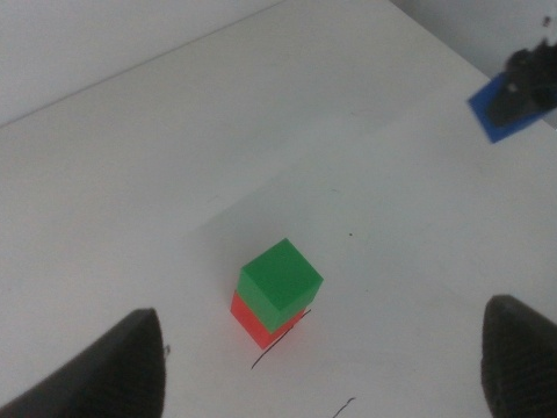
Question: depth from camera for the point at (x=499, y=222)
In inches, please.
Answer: 24.6 inches

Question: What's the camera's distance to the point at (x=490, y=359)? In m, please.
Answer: 0.111 meters

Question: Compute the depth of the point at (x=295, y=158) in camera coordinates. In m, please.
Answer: 0.646 meters

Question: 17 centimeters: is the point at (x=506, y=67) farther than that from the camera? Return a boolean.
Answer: true

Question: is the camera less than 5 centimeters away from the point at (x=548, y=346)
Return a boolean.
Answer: false

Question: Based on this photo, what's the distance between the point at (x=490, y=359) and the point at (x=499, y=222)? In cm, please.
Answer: 56.2 centimeters

